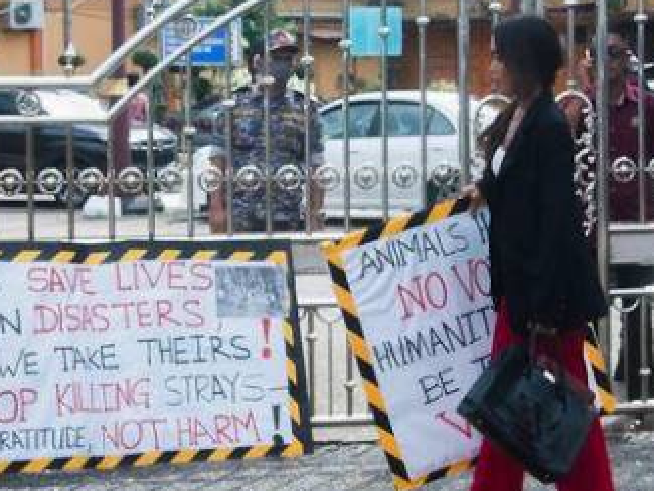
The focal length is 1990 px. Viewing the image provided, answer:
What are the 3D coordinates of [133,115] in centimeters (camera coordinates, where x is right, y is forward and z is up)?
(-88, 907, 59)

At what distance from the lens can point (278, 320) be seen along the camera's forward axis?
25.8ft

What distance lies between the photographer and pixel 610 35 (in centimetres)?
856

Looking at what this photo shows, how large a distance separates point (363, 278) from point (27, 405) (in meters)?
1.41

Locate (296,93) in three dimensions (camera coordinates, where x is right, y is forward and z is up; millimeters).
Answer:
(-126, 8320, 635)

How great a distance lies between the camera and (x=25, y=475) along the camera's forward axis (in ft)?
25.4

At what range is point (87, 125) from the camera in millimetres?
8315

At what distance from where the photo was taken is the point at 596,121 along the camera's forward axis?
8244 millimetres

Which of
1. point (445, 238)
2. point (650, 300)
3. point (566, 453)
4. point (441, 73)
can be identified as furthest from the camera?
point (441, 73)

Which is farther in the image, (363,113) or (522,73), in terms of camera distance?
(363,113)

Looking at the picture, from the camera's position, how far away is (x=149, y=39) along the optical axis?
809cm

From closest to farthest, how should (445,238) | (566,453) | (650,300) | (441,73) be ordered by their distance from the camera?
(566,453) → (445,238) → (650,300) → (441,73)

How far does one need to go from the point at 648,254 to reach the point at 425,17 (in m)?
1.39

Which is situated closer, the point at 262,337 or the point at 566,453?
the point at 566,453

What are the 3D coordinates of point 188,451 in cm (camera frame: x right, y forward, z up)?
(-54, 773, -80)

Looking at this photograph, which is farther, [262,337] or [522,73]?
[262,337]

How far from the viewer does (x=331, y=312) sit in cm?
856

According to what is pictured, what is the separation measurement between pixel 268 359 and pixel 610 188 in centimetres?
177

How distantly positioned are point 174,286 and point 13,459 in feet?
2.99

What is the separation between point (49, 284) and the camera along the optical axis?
766 centimetres

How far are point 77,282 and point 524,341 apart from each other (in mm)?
2062

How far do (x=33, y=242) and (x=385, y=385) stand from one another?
1573mm

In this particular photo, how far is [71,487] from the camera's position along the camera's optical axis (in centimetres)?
755
